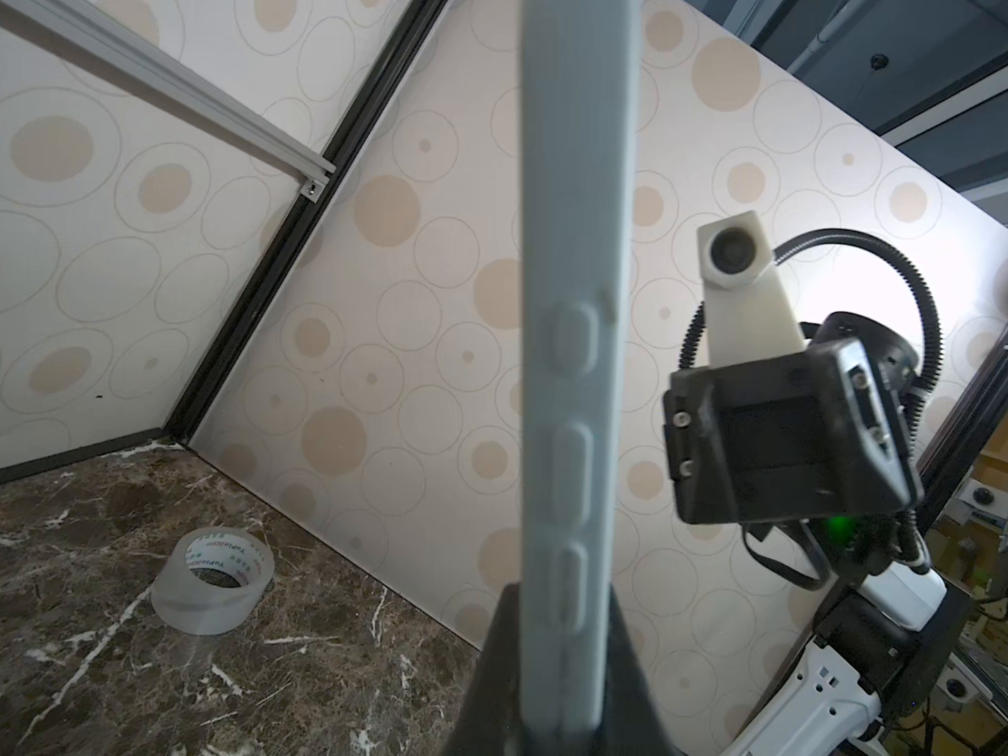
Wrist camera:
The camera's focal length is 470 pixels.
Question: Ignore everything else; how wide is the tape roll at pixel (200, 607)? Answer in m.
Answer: 0.094 m

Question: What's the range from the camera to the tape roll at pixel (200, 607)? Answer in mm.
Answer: 454 mm

